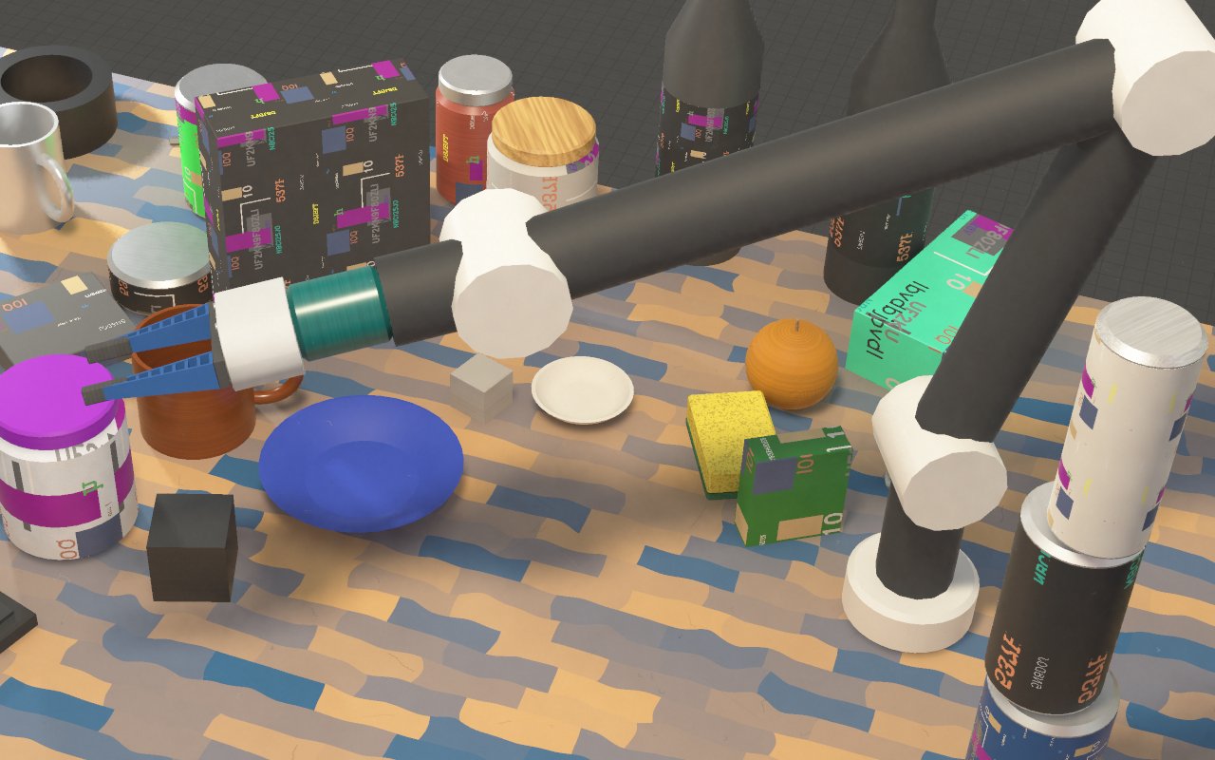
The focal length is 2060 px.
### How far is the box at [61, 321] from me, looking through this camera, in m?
1.54 meters

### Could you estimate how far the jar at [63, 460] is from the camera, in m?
1.32 meters

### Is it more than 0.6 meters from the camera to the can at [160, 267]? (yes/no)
Yes

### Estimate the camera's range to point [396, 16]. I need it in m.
3.66 meters

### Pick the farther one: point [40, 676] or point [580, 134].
Point [580, 134]

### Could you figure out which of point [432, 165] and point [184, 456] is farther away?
Point [432, 165]

